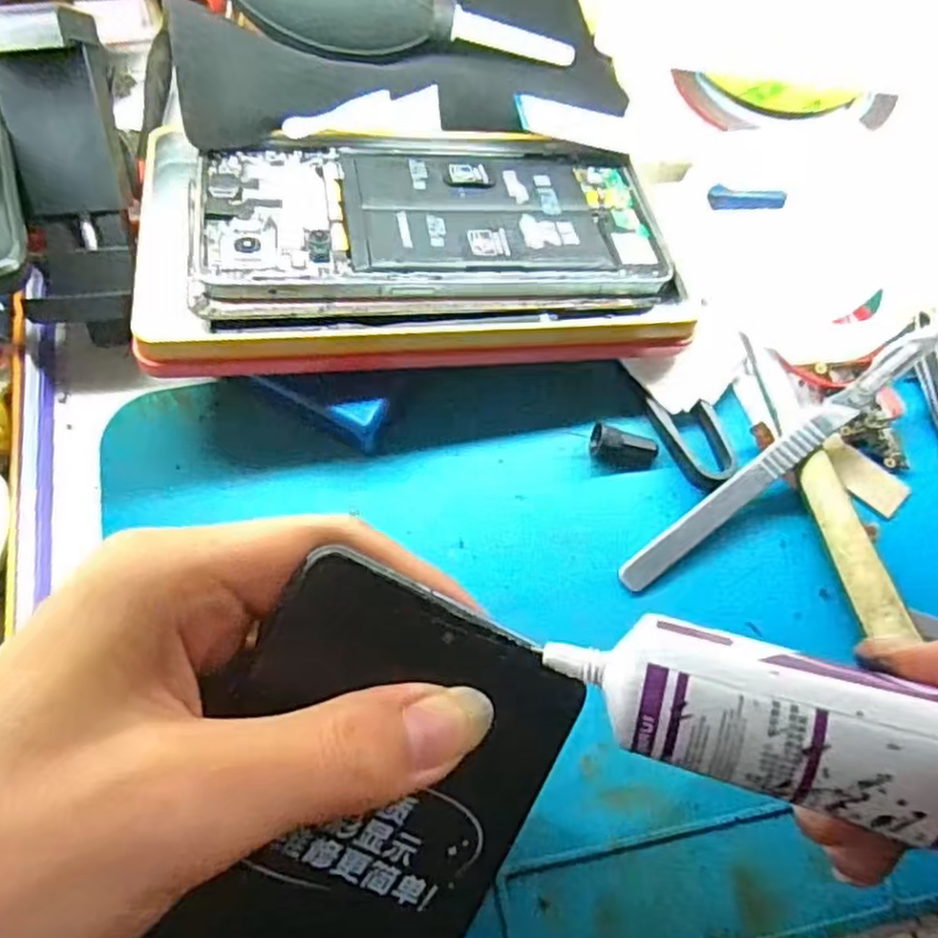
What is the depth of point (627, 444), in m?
0.234
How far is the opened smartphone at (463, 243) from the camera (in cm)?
24.4
